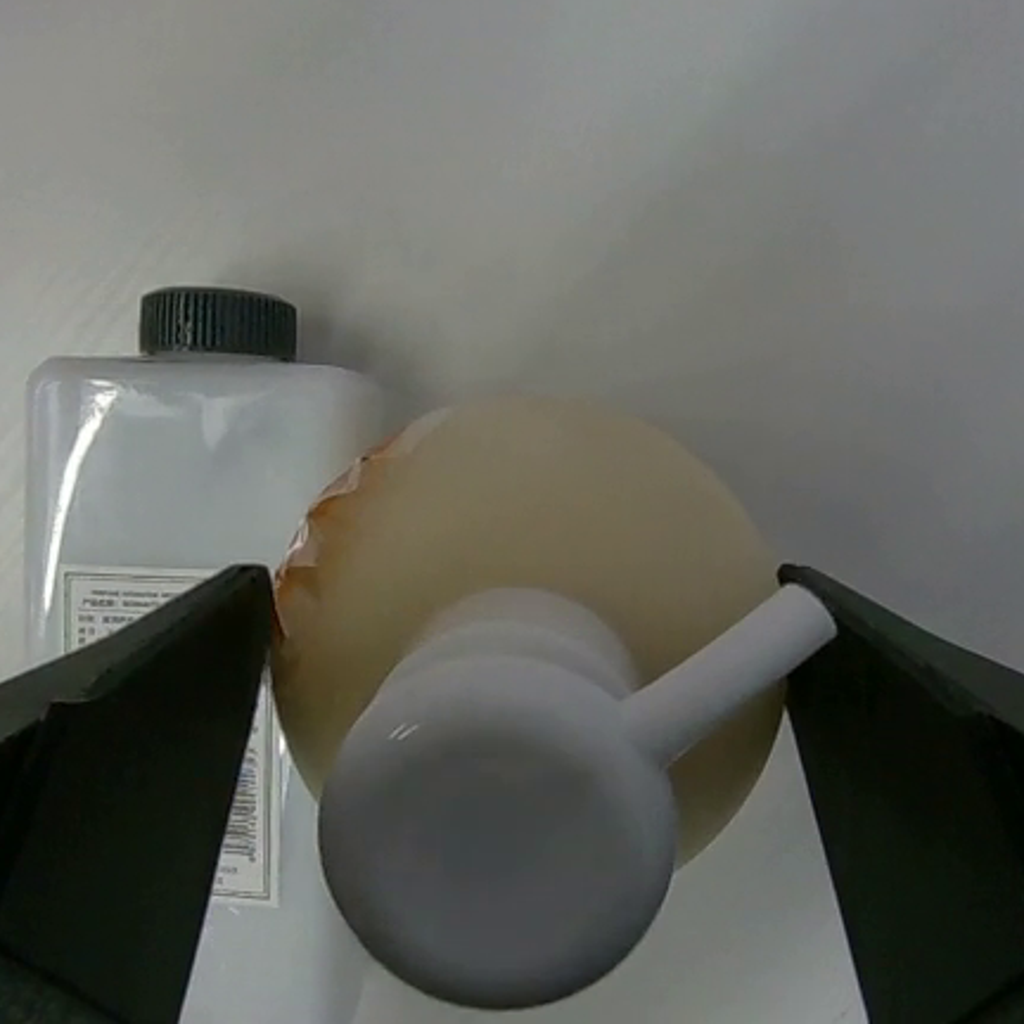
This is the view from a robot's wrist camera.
Query: What's the camera depth reading for the white bottle at 162,480 (cm)? Just the number.
Result: 20.1
Query: Looking at the picture, what's the actual width of the beige pump bottle at 517,515 (cm)? Just the number.
Result: 7.0
Query: Please report the distance between the lens and the beige pump bottle at 517,515. Give it in cm. Just the number.
Result: 12.3
